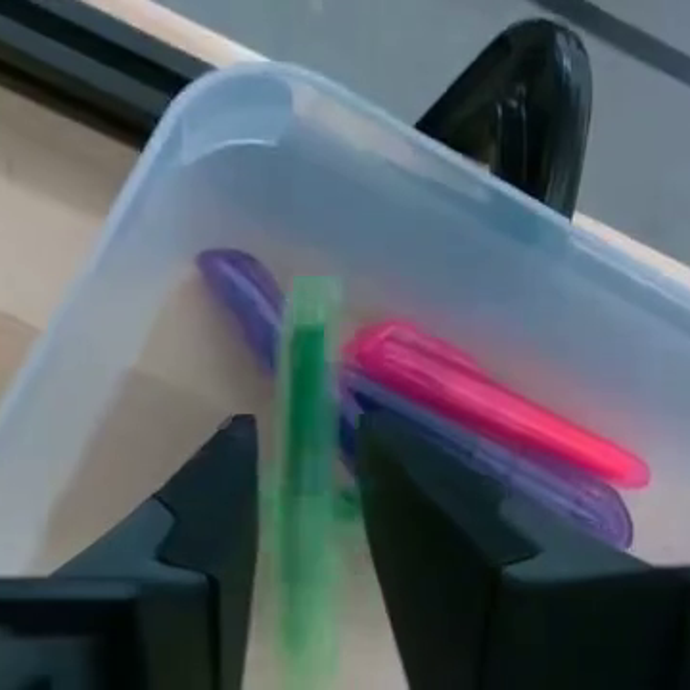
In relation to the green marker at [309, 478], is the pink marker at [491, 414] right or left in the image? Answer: right
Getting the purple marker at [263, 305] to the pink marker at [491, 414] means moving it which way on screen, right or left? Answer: right
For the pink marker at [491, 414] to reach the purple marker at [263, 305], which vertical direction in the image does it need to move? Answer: up
